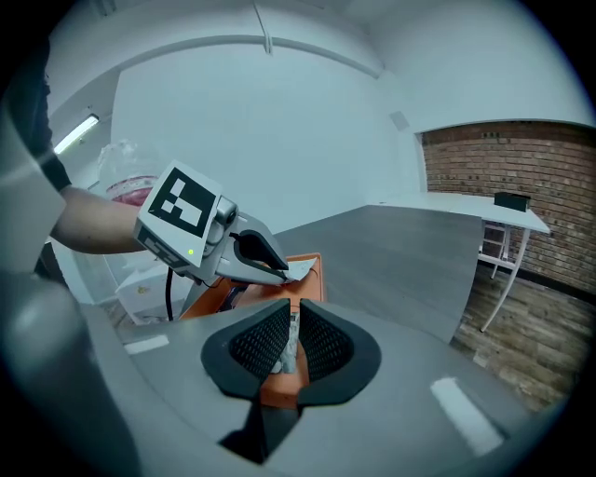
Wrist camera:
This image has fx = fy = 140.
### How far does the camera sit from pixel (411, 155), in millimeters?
~1093 millimeters

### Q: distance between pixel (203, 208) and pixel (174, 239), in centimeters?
~4.0 centimeters

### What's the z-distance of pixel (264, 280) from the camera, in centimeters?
~16.8 centimeters

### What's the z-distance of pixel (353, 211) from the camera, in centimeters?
~94.1 centimeters

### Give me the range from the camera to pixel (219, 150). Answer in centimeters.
~57.8 centimeters

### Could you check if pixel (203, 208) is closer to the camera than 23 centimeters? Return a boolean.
True

